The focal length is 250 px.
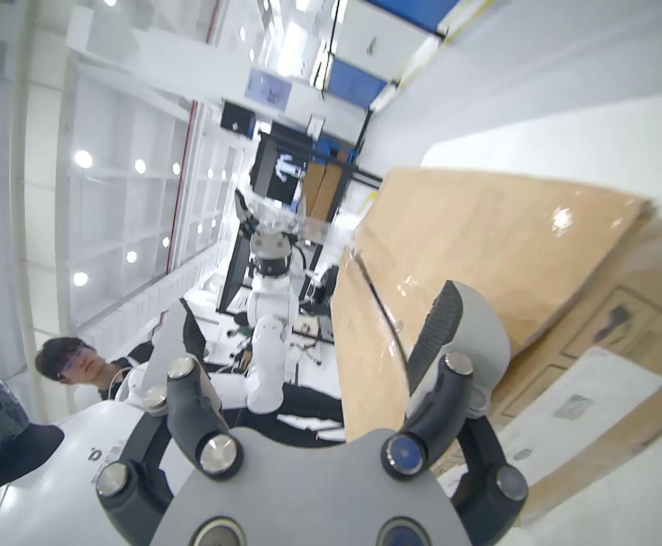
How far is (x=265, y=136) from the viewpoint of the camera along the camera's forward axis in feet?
2.873

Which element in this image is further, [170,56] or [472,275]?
[170,56]

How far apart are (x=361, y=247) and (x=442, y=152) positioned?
0.369 m

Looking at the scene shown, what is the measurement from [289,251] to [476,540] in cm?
41.6

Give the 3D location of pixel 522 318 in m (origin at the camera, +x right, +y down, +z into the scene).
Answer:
(0.083, 0.019, 0.102)

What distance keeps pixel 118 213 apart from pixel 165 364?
16.715 ft

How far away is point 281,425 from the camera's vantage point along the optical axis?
87.5 centimetres

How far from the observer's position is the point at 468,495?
63 millimetres

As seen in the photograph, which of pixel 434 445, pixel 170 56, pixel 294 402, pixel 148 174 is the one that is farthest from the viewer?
pixel 148 174

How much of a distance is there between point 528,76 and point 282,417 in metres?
1.821

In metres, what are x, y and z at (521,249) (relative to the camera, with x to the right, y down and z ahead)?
(0.091, -0.010, 0.112)

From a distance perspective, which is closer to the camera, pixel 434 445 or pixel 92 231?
pixel 434 445

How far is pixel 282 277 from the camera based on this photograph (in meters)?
0.465

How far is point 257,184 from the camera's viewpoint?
36.76 inches

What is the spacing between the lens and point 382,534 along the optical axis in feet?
0.156

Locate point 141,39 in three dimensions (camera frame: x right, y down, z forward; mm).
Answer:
(-2256, -2871, 2744)

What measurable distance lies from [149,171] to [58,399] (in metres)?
3.599

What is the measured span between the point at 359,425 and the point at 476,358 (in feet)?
0.581

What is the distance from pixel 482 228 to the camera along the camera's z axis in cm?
14.1

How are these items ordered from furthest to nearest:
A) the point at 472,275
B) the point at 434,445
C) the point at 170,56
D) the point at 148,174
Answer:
the point at 148,174, the point at 170,56, the point at 472,275, the point at 434,445

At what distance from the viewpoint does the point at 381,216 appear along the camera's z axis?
310 millimetres

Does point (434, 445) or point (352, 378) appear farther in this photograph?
point (352, 378)

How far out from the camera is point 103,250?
372.6cm
